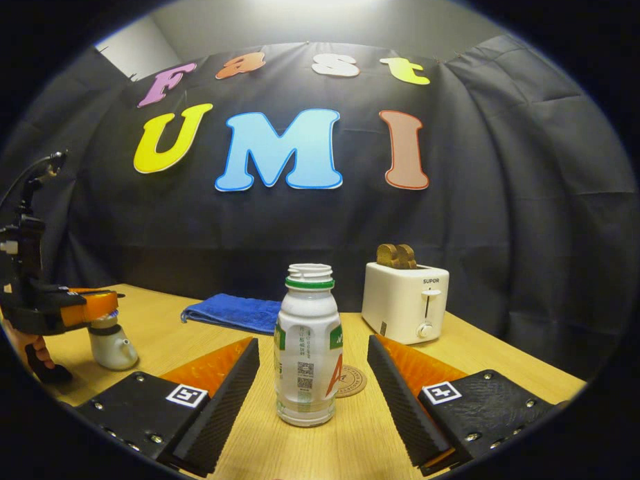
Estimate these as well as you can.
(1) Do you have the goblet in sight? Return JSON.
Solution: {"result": false}
(2) Find the bottle. Give the pixel, then the depth in cm. Return JSON.
Solution: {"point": [307, 346], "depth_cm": 15.3}
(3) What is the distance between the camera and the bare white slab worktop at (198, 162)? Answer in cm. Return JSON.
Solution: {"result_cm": null}
(4) Do you see a coaster anywhere? Return JSON.
Solution: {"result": true}
(5) How far does the camera sit from the spot at pixel (242, 167)? Answer in cm. Return JSON.
Solution: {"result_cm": 56.3}
